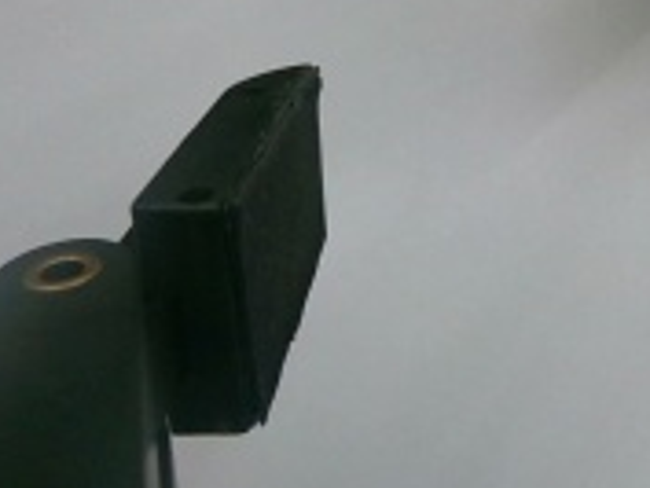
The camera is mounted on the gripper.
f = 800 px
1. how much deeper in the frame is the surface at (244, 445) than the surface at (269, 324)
Close to 0.133 m.
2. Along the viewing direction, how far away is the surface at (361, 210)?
The camera is 0.272 m from the surface at (361, 210).
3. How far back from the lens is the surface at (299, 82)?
It's 0.102 m away.
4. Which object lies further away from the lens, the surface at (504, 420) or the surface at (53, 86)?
The surface at (53, 86) is further away.
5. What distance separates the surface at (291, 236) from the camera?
Maybe 0.095 m.
